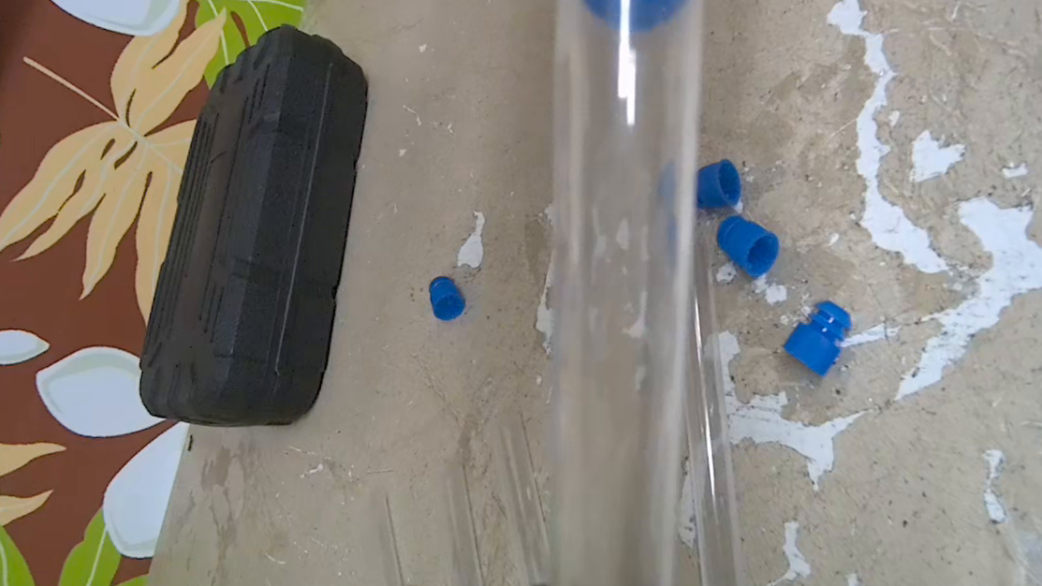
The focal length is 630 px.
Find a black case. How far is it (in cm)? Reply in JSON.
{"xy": [253, 268], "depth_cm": 37.4}
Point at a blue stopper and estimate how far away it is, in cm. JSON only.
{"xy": [746, 241], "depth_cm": 22.4}
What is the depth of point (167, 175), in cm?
52.8
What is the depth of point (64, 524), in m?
0.479
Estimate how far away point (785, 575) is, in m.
0.203
